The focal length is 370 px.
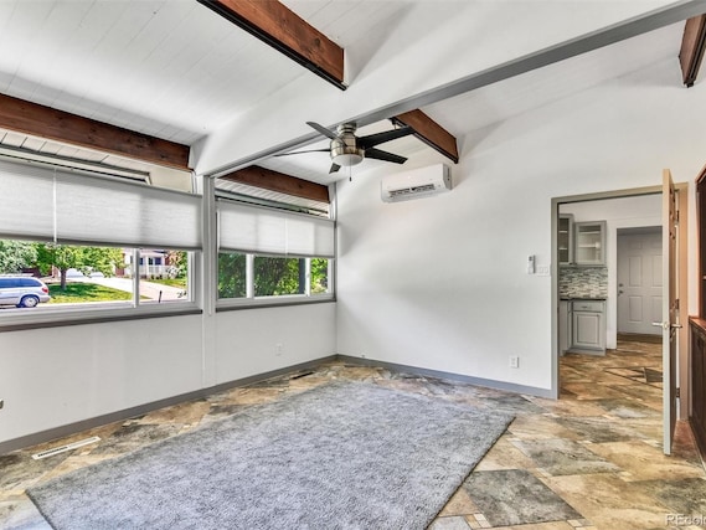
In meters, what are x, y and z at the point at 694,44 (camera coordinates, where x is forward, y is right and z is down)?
(2.73, 2.47, -1.60)

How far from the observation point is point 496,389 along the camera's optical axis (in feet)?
13.3

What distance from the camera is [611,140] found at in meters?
3.52

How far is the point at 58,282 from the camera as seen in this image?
3.01 meters

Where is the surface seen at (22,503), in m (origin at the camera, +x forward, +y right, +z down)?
(2.06, -1.84, 1.33)

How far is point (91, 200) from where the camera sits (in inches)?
120

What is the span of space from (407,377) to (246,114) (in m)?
3.40

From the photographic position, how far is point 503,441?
2.80 meters

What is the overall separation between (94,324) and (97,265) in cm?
52

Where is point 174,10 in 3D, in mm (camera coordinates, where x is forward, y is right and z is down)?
(2152, -1040, -1478)

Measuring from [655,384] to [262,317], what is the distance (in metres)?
4.51

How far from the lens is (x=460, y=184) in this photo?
171 inches

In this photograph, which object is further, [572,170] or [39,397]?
[572,170]

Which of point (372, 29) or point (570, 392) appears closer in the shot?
point (372, 29)

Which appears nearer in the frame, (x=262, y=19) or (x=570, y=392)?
(x=262, y=19)

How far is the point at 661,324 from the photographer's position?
2.53 m

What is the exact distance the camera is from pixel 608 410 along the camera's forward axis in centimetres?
341

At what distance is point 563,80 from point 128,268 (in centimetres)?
435

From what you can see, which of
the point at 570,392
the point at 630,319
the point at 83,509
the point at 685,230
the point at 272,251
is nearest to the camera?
the point at 83,509

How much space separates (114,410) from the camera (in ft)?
10.4

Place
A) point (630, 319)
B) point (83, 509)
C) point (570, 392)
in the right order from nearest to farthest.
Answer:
1. point (83, 509)
2. point (570, 392)
3. point (630, 319)

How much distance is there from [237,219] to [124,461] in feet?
8.40

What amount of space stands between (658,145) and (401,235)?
2656 millimetres
